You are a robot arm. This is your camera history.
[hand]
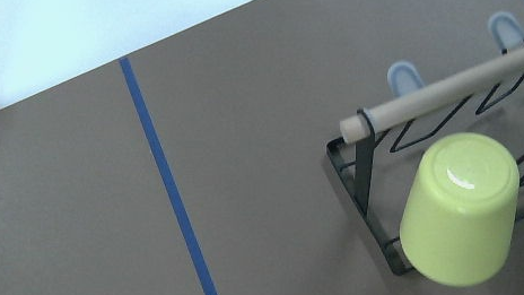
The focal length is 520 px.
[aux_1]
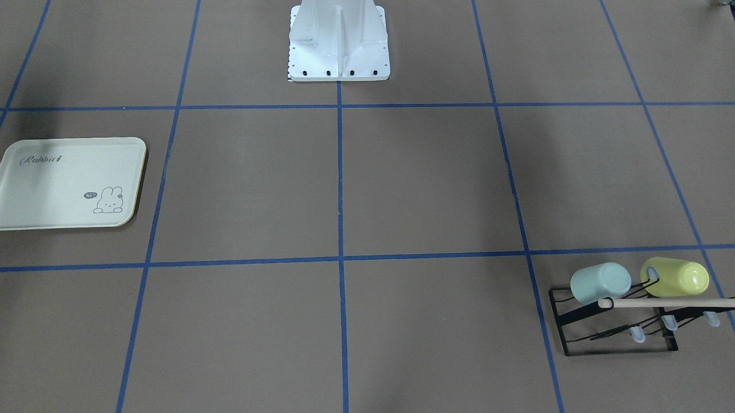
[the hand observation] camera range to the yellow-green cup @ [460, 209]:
305 mm
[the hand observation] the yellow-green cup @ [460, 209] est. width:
66 mm
